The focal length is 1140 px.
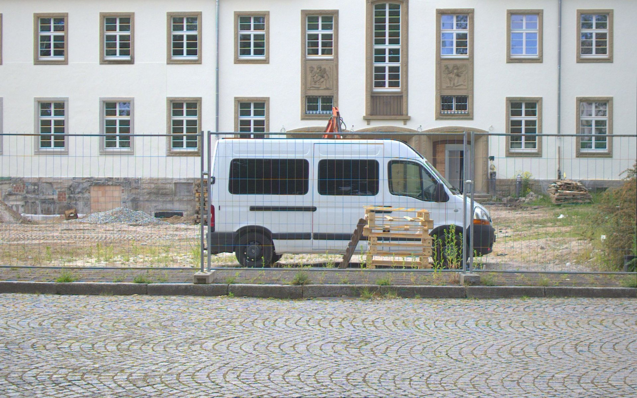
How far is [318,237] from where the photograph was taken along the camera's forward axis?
2072 centimetres

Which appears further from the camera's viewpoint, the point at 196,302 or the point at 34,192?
the point at 34,192

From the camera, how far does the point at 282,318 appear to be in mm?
11818

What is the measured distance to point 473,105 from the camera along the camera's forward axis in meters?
48.9

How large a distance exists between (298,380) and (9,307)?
18.8ft

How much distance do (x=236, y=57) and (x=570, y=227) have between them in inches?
904

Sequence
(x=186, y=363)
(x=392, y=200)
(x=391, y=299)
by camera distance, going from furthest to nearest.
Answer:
(x=392, y=200)
(x=391, y=299)
(x=186, y=363)

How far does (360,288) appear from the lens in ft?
48.4

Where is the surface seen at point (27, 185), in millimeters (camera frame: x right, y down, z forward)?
(-12826, -408, 50377)

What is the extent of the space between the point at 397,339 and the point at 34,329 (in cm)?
347

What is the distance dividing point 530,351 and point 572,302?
14.5 feet

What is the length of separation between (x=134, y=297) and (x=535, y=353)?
267 inches

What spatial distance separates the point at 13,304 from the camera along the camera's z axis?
13219 mm

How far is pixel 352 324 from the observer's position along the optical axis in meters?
11.2

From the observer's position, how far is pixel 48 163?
50284 mm

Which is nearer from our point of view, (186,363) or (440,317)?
(186,363)

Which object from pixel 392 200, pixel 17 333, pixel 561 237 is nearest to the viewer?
pixel 17 333

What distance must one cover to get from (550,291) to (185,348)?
21.0 ft

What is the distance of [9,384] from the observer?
8114 millimetres

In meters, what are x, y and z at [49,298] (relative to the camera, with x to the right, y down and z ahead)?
(-3.28, 1.27, 13.99)

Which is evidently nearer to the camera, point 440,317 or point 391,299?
point 440,317

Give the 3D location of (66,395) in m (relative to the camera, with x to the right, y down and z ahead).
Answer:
(-1.71, 1.37, 7.79)

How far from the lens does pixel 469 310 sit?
43.0 feet
